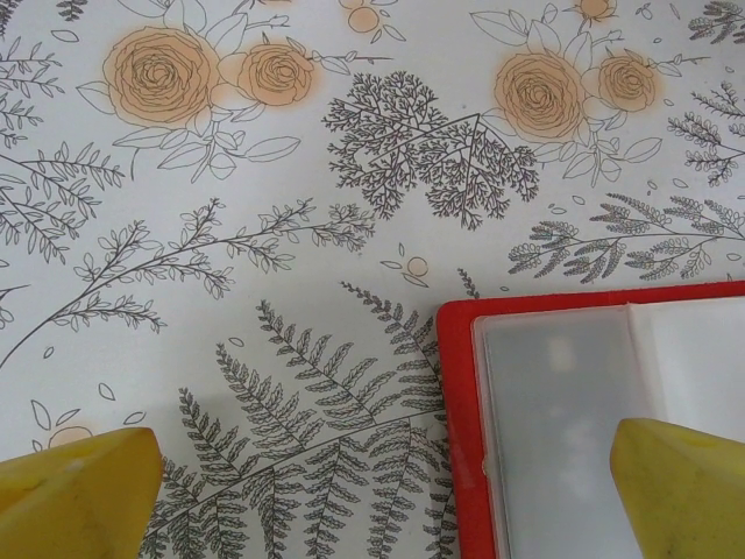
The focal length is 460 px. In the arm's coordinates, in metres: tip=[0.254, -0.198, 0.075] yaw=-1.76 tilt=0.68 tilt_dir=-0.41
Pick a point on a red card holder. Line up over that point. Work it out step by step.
Red card holder: pixel (456, 397)
Going straight down, the gripper lands at: (352, 420)
Offset right in the picture: about 0.033 m
Offset up in the picture: about 0.007 m
Picture right, in the arm's axes = (cos(yaw), sin(yaw)) = (cos(-1.76), sin(-1.76)) = (-0.188, -0.982)
Picture up, in the arm's axes = (-sin(yaw), cos(yaw)) = (0.982, -0.188)
Move = offset right * picture right + offset up * picture up = 0.033 * (-0.188, -0.982) + 0.007 * (0.982, -0.188) = (0.001, -0.034) m
Goal = tip + move = (0.254, -0.198) + (0.001, -0.034) = (0.255, -0.232) m
Distance to move = sqrt(0.001^2 + (-0.034)^2) = 0.034 m
Lined up already (within 0.02 m)? 0.034 >= 0.02, so no
